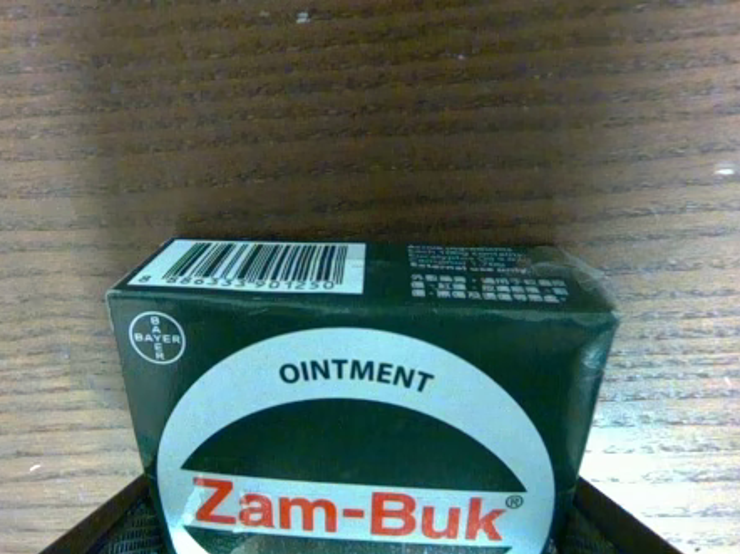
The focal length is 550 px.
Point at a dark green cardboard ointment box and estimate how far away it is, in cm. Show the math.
Pixel: (365, 377)
Endpoints: (133, 420), (590, 420)
Size in the image = 590 − 133 = 457 px
Actual size ≈ 5.8 cm
Distance from the camera = focal length × actual size / size in the image = 550 × 5.8 / 457 = 7.0 cm
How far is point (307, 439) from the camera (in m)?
0.069
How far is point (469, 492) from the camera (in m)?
0.070
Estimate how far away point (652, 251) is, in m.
0.085
